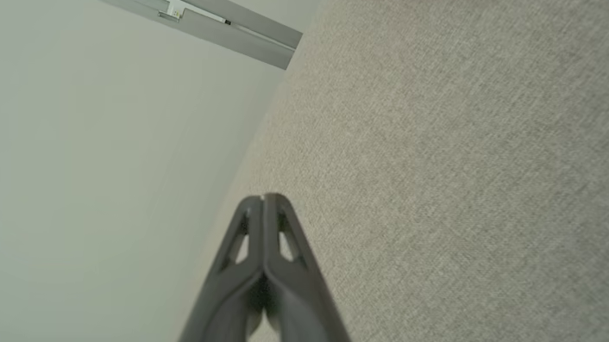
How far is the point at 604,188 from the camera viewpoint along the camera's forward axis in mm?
156

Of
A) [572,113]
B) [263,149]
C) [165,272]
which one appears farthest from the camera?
[165,272]

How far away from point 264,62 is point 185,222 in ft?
1.32

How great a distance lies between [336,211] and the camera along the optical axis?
28.4 cm

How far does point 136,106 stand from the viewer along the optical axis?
0.77m

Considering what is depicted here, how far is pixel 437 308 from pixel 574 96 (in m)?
0.10

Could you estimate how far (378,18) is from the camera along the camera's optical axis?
31.2 cm

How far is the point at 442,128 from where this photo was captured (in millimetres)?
225

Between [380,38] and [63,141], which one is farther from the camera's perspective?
[63,141]

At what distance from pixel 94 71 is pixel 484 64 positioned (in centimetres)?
69.0

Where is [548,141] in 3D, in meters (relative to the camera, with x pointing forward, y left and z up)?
(0.176, -0.093, 0.011)

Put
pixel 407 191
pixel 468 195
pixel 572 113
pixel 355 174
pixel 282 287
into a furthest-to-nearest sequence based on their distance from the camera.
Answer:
pixel 355 174, pixel 407 191, pixel 468 195, pixel 572 113, pixel 282 287

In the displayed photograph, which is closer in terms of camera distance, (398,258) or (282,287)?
(282,287)

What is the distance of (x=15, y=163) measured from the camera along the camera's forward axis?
771mm

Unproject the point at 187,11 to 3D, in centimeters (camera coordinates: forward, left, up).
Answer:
(70.1, 19.8, 27.1)

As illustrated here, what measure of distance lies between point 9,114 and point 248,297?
845mm

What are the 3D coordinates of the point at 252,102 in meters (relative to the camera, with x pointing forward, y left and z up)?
(0.811, 0.102, 0.130)

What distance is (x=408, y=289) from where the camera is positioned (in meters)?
0.21

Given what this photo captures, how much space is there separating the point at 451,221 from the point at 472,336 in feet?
0.16

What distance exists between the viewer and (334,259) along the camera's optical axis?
27.2 centimetres

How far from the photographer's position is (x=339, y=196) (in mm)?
287

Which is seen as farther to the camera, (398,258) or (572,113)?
(398,258)

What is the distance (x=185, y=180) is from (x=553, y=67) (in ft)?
2.55
